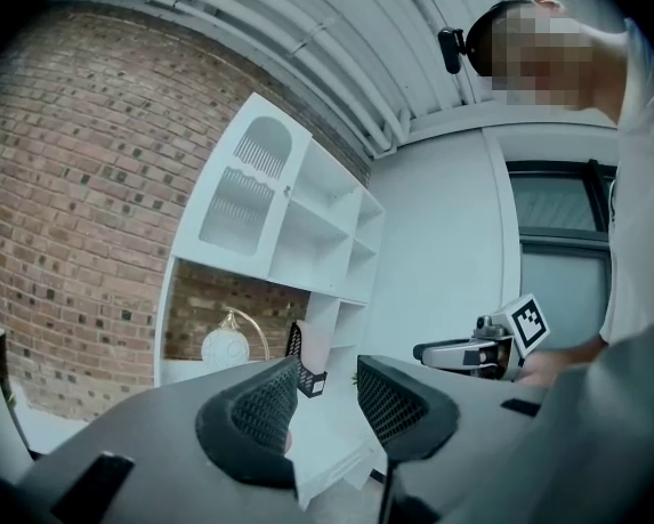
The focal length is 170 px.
- Which lies at a shorter distance from the camera: point (306,395) or point (325,412)?
- point (325,412)
- Roughly how far is point (357,168) from point (198,151) in the actual scene? Roughly is fine.
- about 1275 mm
- which one is more distant point (198,151) or point (428,241)
- point (428,241)
- How far from the camera would you say point (429,281) is? Roughly is fine.
- about 961 mm
- Can you estimate how far point (428,241) is from point (188,333)? Roughly is fine.
- about 1437 mm
- What's the straight distance from point (306,395) over to point (429,281)? Roughly is fine.
- about 936 mm
- What's the range from the camera to point (188,333)? Roughly is fine.
- about 620 mm
- What's the camera depth reading for point (357,168)? Roughly is fine.
- about 1482 mm
